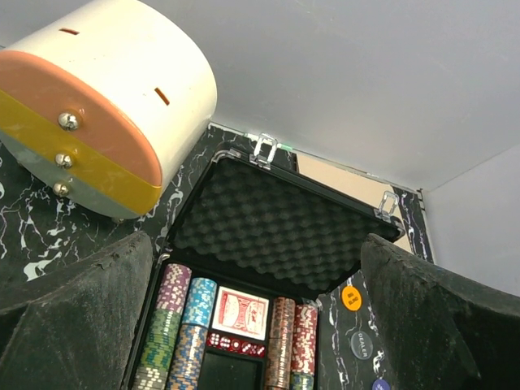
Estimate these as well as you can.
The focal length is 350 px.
Along the gripper's forward direction, how far do the fingertips have left to the cylinder near (101,88)?
Answer: 21.8 centimetres.
Does the cylinder near (101,88) lie on the left-hand or right-hand side of the gripper?
Answer: Left.
